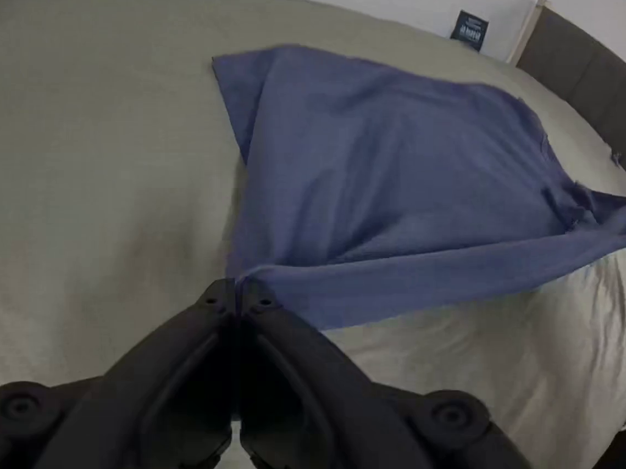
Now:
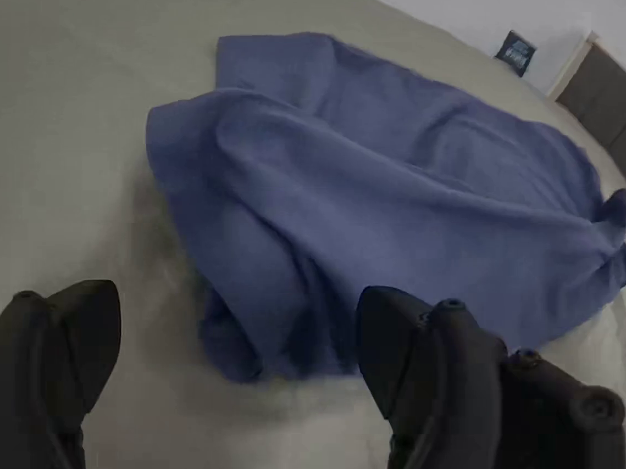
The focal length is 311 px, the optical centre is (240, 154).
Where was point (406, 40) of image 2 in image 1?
[359, 37]
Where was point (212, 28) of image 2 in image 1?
[203, 51]
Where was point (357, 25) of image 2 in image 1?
[316, 32]
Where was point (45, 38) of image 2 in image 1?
[90, 71]
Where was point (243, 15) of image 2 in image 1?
[226, 38]
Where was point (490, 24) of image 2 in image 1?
[441, 8]
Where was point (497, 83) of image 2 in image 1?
[447, 58]
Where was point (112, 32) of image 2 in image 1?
[138, 62]
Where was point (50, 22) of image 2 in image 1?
[88, 59]
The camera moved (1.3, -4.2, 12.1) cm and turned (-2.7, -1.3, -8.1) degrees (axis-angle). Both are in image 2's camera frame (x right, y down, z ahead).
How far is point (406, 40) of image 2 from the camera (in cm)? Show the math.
Match in image 1: (359, 37)
Lens distortion: too large to triangulate
Estimated depth: about 49.5 cm
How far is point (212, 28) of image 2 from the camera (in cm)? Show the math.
Match in image 1: (203, 51)
Lens distortion: too large to triangulate
Estimated depth: about 31.3 cm
